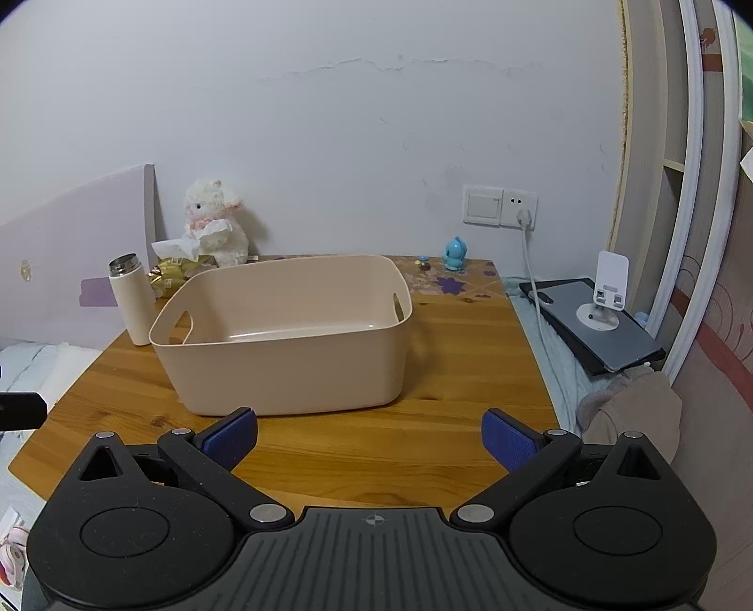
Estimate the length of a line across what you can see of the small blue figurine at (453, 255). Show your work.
Physical size ≈ 7.4 cm
Endpoints: (450, 270), (459, 237)
Size in pixels = √((459 - 450)² + (270 - 237)²) = 34 px
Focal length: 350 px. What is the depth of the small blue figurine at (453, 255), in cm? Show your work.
Distance from the camera = focal length · physical size / size in pixels = 350 · 7.4 / 34 = 76.2 cm
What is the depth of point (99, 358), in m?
0.49
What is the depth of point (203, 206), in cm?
67.8
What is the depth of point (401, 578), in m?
0.04
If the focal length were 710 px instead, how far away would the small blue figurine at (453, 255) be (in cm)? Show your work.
Distance from the camera = focal length · physical size / size in pixels = 710 · 7.4 / 34 = 154.5 cm
